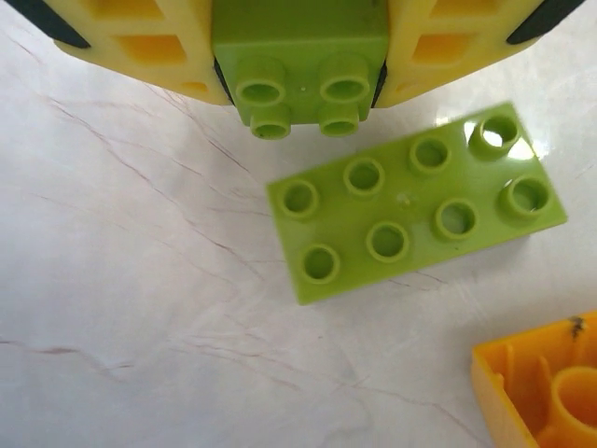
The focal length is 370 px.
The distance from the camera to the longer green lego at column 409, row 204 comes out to eighty-six millimetres.
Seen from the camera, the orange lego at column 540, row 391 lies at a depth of seventy-four millimetres.
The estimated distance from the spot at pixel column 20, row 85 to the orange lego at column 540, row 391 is one hundred eighty-five millimetres.
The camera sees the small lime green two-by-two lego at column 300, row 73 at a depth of seventy-two millimetres.
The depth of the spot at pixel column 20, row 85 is one hundred thirty-four millimetres.
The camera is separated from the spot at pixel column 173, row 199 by one hundred sixteen millimetres.
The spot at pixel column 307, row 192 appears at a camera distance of ninety millimetres.
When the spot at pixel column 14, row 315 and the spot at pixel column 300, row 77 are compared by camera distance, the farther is the spot at pixel column 14, row 315.
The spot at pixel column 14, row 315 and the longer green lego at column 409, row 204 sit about one hundred twenty-seven millimetres from each other.
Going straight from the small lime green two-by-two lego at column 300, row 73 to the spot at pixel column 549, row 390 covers seventy-nine millimetres.
